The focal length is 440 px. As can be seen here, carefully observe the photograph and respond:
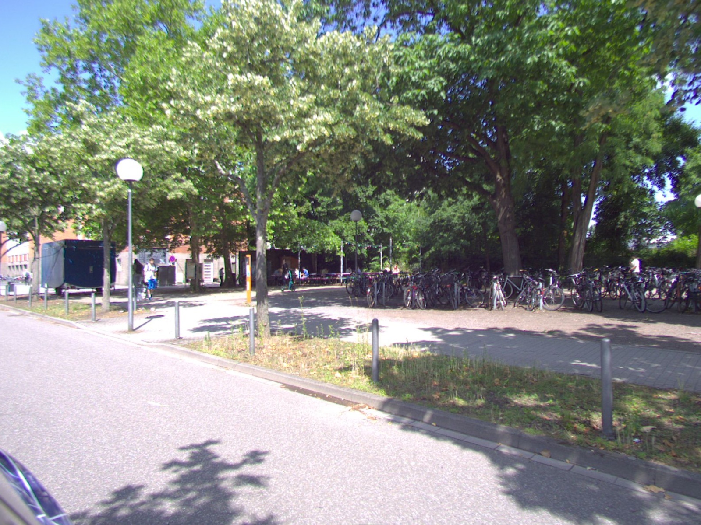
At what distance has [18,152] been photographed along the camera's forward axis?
20.2 metres

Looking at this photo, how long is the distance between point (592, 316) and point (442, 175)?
811 cm

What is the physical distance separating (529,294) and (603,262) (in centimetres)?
1994

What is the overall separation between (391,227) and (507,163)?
20841mm

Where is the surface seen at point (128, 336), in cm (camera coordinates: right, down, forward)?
(-506, 165, 1024)

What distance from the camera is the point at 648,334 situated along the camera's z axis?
7.93 m

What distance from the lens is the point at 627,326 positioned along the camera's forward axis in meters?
8.80

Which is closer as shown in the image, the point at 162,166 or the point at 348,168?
the point at 348,168

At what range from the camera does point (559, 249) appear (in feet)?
116

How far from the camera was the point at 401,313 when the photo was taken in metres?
12.4

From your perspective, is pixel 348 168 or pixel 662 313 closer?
pixel 348 168

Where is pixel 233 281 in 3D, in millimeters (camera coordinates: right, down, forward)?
(-9060, 1461, 34465)

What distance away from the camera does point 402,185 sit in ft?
64.7

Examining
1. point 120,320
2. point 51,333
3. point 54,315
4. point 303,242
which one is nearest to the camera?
point 51,333

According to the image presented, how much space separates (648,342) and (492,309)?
5.46 metres

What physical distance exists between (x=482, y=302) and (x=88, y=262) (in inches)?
836

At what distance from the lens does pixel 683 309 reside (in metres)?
11.5

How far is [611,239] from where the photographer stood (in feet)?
105

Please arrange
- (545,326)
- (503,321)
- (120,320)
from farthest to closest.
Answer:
(120,320), (503,321), (545,326)

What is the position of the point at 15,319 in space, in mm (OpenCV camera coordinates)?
(-11081, 1846, 15016)

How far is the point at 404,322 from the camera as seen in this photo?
418 inches

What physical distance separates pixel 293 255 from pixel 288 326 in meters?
29.5

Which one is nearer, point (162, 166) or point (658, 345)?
point (658, 345)
